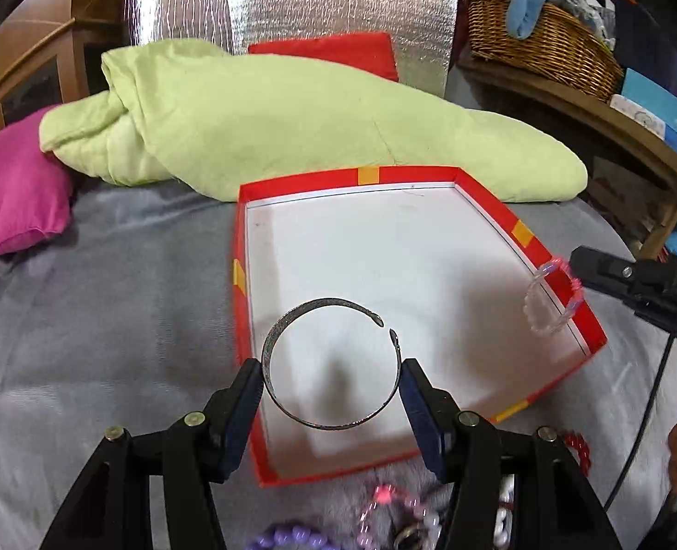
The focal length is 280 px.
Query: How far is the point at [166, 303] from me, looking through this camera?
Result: It's 19.7 cm away.
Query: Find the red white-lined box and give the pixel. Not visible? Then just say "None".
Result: [519, 230]
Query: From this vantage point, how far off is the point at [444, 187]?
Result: The point at [444, 187] sits about 32.9 cm away.
